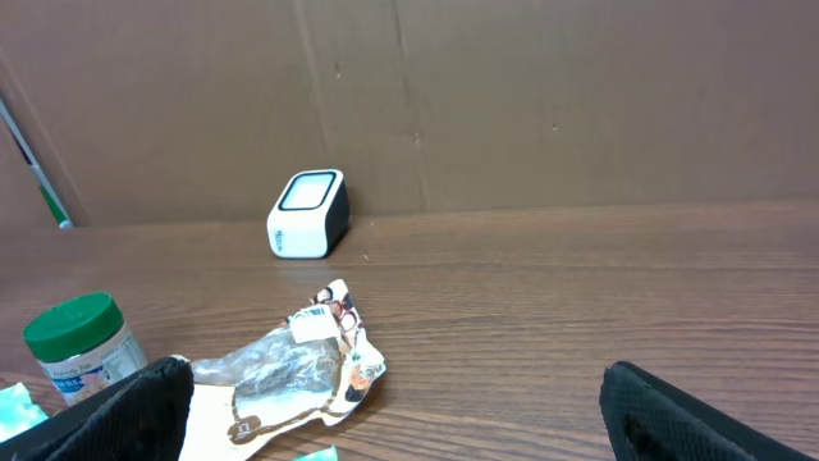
1. How far should you strafe to line up with the jar?
A: left by 26.9 cm
B: right by 26.9 cm
A
2. What distance separates the jar from the camera?
A: 93.0 cm
B: 33.9 cm
C: 56.1 cm
B
